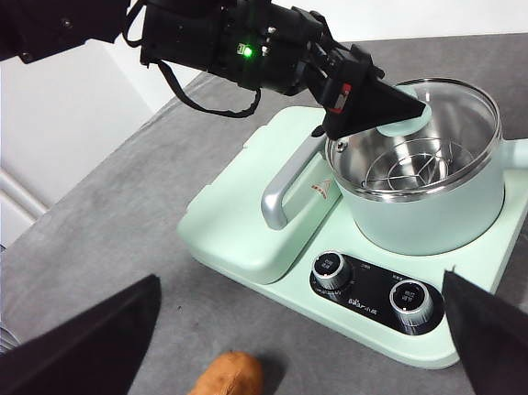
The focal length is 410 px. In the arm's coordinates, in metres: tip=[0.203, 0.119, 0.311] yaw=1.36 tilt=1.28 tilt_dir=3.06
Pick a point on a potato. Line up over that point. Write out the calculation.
Potato: at (225, 382)
Spot straight below the gripper: below the image
Offset right in the image ≈ -0.174 m
Offset up in the image ≈ 0.106 m
Image right, in the arm's axes = (cos(yaw), sin(yaw)) = (cos(1.36), sin(1.36)) = (0.209, 0.978)
Image up, in the arm's axes = (-sin(yaw), cos(yaw)) = (-0.978, 0.209)
Move = offset right * image right + offset up * image up = -0.174 * (0.209, 0.978) + 0.106 * (-0.978, 0.209) = (-0.140, -0.148) m
Target = tip + move = (0.203, 0.119) + (-0.140, -0.148) = (0.063, -0.029) m
Distance to move = sqrt((-0.140)^2 + (-0.148)^2) = 0.204 m
Lined up already (within 0.02 m)? 0.204 >= 0.02, so no
